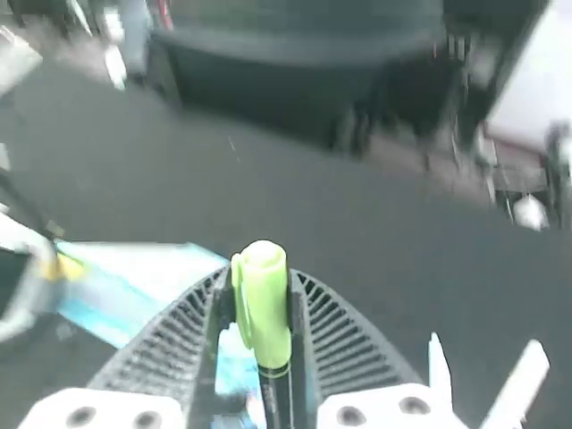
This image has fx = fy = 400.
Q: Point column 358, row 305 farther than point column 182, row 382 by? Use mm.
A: Looks like 315 millimeters.
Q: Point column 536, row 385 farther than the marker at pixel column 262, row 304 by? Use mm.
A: Looks like 238 millimeters.
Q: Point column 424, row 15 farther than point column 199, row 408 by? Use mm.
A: Looks like 515 millimeters.
